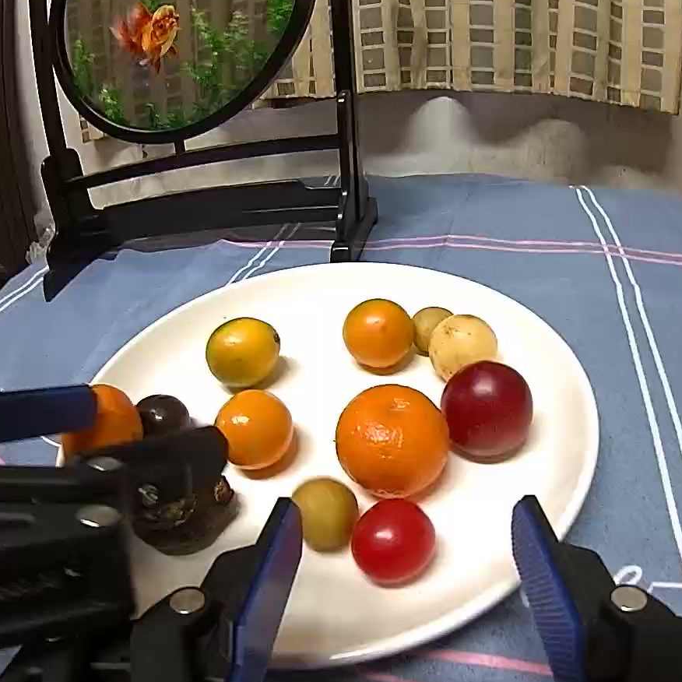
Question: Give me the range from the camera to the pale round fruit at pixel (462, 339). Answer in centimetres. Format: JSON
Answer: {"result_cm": 23.5}

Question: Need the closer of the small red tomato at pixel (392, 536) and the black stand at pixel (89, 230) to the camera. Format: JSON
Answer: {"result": "small red tomato"}

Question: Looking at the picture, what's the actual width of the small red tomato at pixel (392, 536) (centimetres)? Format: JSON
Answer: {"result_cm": 3.0}

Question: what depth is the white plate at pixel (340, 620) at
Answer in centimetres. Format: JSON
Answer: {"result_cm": 15.3}

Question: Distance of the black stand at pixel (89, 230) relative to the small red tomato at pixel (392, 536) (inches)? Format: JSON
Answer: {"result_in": 20.5}

